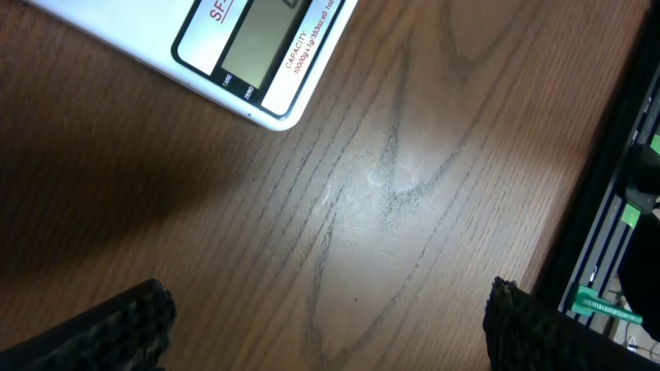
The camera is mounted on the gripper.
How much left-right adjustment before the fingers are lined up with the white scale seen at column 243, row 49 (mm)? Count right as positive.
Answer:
-38
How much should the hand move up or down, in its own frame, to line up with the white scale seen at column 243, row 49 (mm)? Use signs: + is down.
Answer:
-61
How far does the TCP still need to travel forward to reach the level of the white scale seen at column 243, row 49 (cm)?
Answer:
8.5
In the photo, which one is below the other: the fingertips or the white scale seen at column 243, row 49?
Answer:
the fingertips
